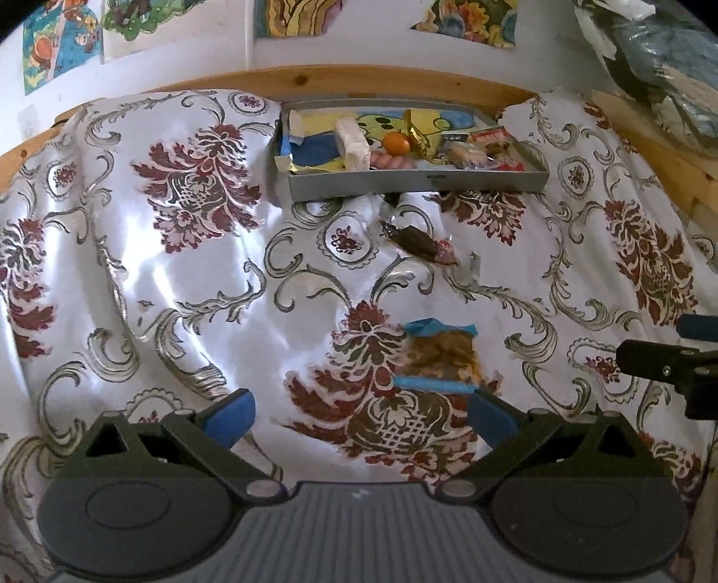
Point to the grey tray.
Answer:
(418,182)

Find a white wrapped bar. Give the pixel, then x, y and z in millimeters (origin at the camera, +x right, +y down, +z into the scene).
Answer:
(355,141), at (-8, -195, 347)

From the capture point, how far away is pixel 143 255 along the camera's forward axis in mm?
240

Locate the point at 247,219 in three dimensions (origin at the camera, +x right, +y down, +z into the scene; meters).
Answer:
(-0.125, -0.101, 0.340)

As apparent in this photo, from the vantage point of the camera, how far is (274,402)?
0.216 metres

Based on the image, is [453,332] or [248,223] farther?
[248,223]

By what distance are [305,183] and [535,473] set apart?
1.127ft

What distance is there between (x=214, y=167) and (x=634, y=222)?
1.706 ft

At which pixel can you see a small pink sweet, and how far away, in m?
(444, 251), 0.334 m

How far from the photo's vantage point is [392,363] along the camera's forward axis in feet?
0.873

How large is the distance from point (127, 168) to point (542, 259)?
0.487m

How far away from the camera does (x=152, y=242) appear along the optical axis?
0.256 metres

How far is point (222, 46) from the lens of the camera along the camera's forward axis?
16.43 inches

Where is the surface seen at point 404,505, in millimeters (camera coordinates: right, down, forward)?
(8, 36, 55)

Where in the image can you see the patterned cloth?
(135, 269)

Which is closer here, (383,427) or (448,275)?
(383,427)

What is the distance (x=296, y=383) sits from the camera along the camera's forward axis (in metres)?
0.238

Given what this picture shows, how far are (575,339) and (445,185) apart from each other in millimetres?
231

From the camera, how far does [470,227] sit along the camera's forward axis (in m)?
0.358

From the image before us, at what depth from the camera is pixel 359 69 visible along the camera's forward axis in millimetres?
457

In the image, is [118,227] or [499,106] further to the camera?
[499,106]

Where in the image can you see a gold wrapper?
(415, 132)
